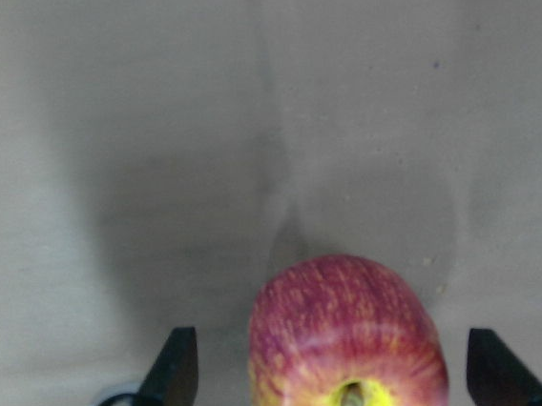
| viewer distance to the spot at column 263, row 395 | 0.199 meters |
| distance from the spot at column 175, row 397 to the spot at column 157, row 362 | 0.011 meters |
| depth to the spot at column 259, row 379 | 0.204 meters |
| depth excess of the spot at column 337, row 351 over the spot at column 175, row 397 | 0.066 meters |
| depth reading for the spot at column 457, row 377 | 0.305 meters |
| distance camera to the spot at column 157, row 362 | 0.127 meters |
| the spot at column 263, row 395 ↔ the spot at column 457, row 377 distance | 0.173 meters |
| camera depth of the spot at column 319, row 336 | 0.195 meters |
